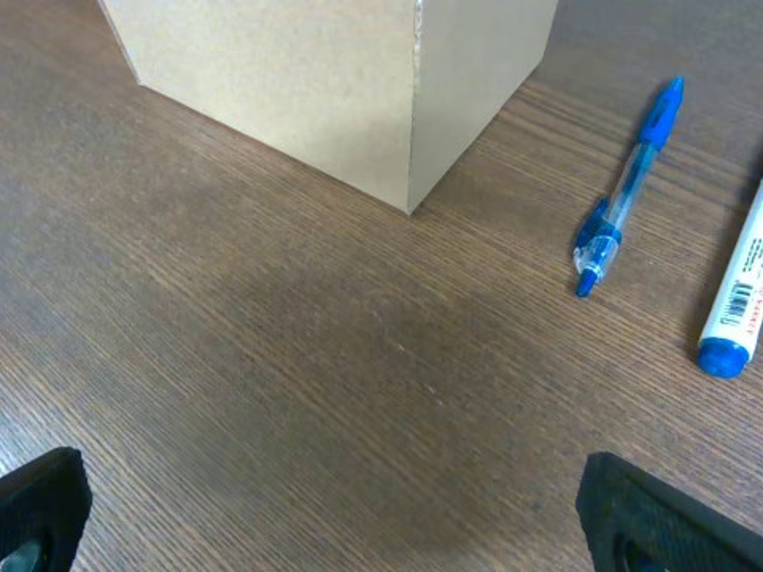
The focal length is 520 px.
Check whether the end effector's approach axis comes within 2 in of the pen located at x=600, y=237.
No.
my fingertips and the blue marker located at x=730, y=334: how far apart? Tell me briefly.
6.4 in away.
Tell me the along-axis distance from the gripper's tips to the pen located at x=600, y=237. Tell me briefly.
Something like 5.2 in.
